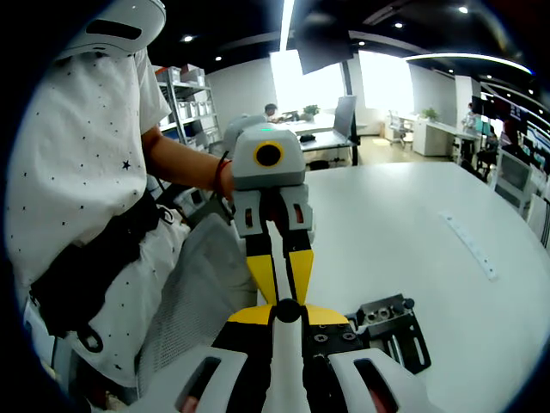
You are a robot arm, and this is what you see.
**Question:** What's the range from the camera to the stopper at (x=288, y=312)? Tell me briefly.
**Answer:** Its depth is about 11.3 cm.

**Question:** Camera distance of pixel (x=330, y=262)? Tell me briefly.
**Answer:** It's roughly 39.9 cm from the lens.

**Question:** Which is farther away in this picture, pixel (x=253, y=135) or pixel (x=233, y=321)? Tell me briefly.
**Answer:** Pixel (x=253, y=135) is the farther one.

**Question:** What's the range from the camera to pixel (x=388, y=290)? Tell me briefly.
**Answer:** Maybe 30.8 cm.

